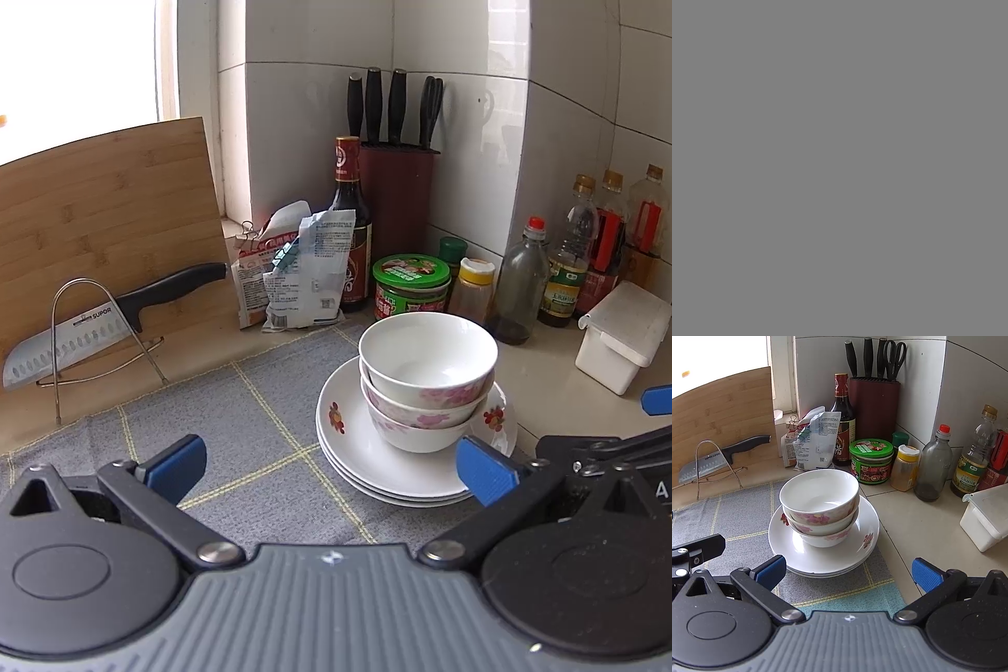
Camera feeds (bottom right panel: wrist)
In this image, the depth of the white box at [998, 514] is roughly 27.2 cm.
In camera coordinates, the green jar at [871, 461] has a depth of 41.4 cm.
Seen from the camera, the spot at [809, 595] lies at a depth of 26.3 cm.
